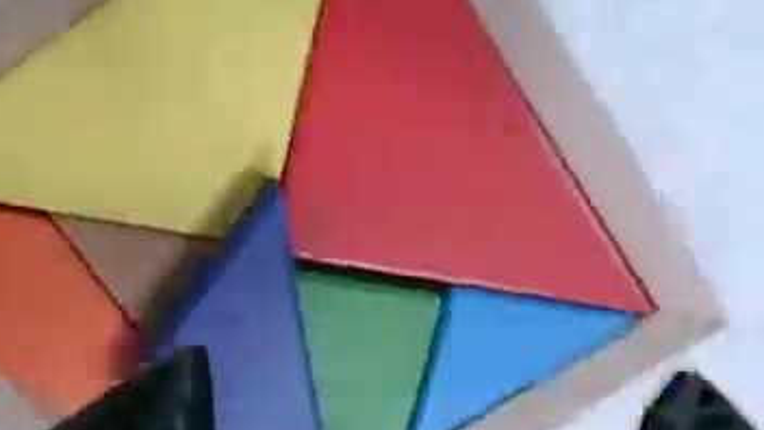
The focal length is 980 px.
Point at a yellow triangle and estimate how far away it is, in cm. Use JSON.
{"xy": [157, 77], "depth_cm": 15.5}
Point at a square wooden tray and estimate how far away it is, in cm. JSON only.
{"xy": [537, 77], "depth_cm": 15.6}
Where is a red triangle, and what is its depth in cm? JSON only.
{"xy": [428, 133], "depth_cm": 15.8}
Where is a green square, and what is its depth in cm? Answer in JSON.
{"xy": [370, 361], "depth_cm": 17.0}
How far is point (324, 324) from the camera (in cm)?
16.7
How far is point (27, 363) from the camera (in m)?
0.17
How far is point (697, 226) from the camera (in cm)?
17.3
